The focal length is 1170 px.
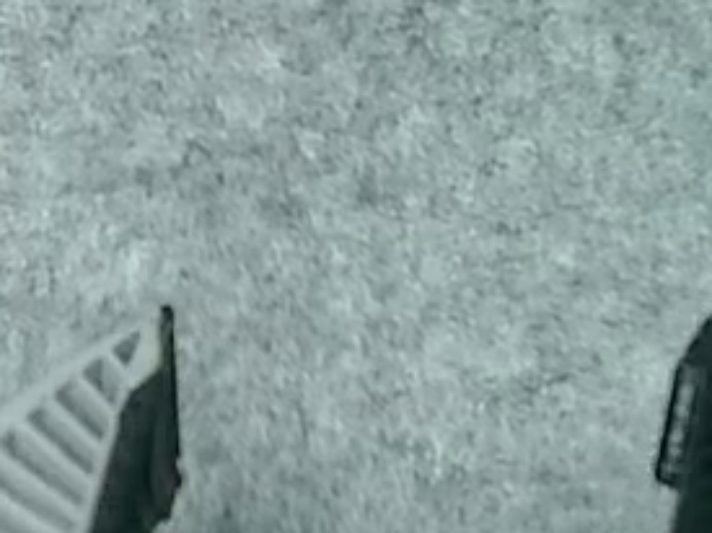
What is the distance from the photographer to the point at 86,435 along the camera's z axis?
10.8 centimetres

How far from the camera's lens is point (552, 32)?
0.738ft

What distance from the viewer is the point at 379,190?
0.21 metres

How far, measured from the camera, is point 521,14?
22.4 centimetres

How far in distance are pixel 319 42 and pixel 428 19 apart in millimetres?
22

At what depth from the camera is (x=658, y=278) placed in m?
0.22

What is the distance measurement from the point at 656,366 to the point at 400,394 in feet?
0.16

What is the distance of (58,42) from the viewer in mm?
199

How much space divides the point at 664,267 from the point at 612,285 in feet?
0.04

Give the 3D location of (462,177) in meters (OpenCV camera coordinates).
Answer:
(0.019, -0.016, 0.215)

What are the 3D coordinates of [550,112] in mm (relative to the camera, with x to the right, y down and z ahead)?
(37, -29, 222)

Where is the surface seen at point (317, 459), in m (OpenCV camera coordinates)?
(-0.007, 0.033, 0.199)

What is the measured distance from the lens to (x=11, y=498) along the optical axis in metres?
0.10

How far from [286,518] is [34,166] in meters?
0.07

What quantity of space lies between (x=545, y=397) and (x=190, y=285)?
66 mm

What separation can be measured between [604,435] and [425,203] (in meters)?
0.05

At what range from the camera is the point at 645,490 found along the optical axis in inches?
8.39

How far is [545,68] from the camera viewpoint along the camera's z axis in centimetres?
22.3
